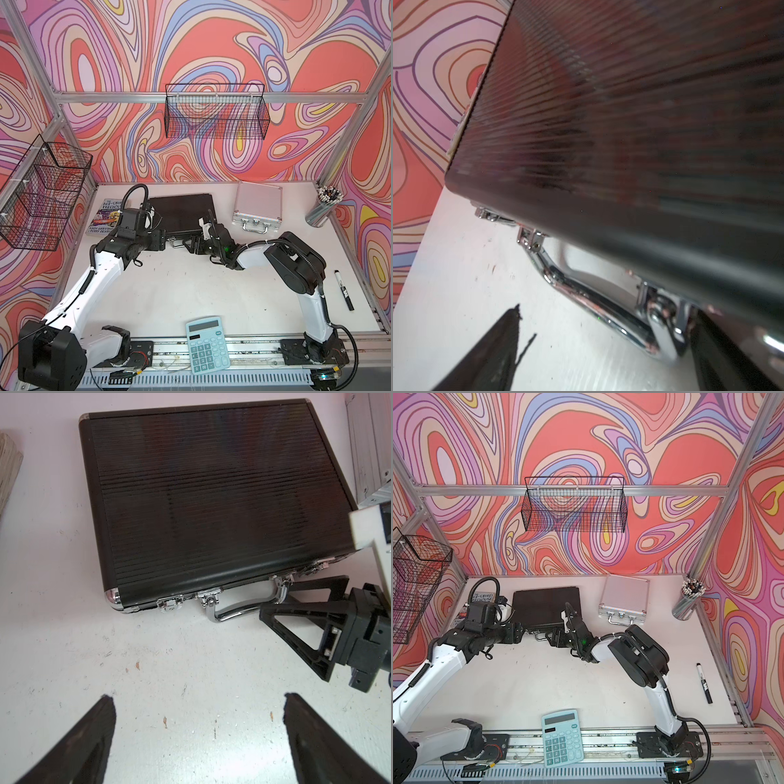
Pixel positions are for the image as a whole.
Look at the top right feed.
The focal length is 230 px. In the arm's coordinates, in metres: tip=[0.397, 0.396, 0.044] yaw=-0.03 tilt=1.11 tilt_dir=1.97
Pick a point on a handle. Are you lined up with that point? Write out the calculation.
Handle: pixel (594, 305)
Spot straight below the gripper: (638, 321)
Gap right in the image ≈ -0.025 m
Gap up in the image ≈ 0.007 m
Image right, in the arm's axes = (cos(yaw), sin(yaw)) = (cos(-0.03), sin(-0.03)) = (1.000, -0.030)
Image up, in the arm's axes = (-sin(yaw), cos(yaw)) = (0.030, 1.000)
Move = gap right × image right + gap up × image up = -0.025 × (1.000, -0.030) + 0.007 × (0.030, 1.000) = (-0.025, 0.008) m
Target = tip + move = (0.397, 0.396) + (-0.025, 0.008) = (0.372, 0.404) m
Distance to move = √((-0.025)² + 0.008²) = 0.026 m
Lined up (within 0.02 m)? 0.026 ≥ 0.02, so no
